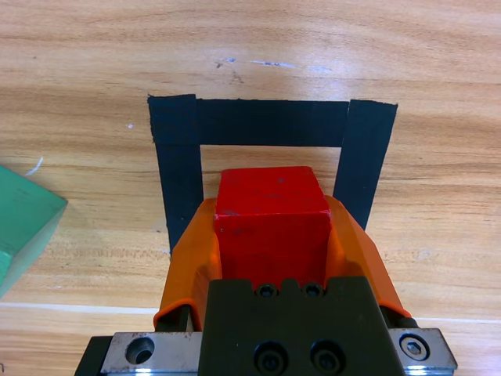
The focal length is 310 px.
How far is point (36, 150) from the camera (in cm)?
13.9
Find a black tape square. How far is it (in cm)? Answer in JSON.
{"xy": [271, 122], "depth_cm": 13.1}
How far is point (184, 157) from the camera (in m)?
0.139
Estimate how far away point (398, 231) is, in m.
0.157
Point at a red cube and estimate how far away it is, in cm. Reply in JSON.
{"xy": [272, 215], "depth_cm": 10.7}
